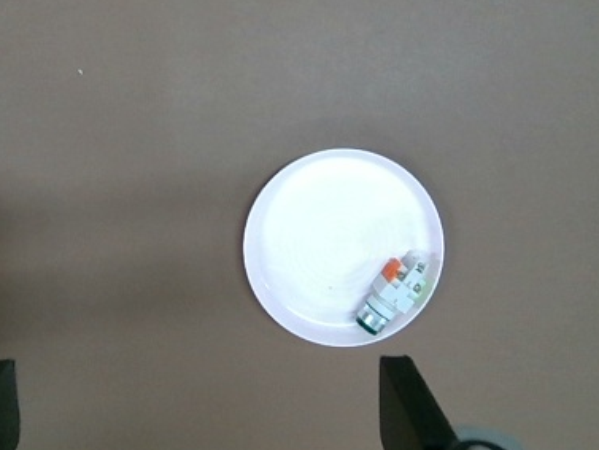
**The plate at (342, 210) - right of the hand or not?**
Yep

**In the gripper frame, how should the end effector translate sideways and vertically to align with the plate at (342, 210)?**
Move the gripper 113 millimetres to the right and 50 millimetres down.

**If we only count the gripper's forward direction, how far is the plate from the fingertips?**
Still 415 millimetres.

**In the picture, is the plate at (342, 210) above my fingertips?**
Yep.

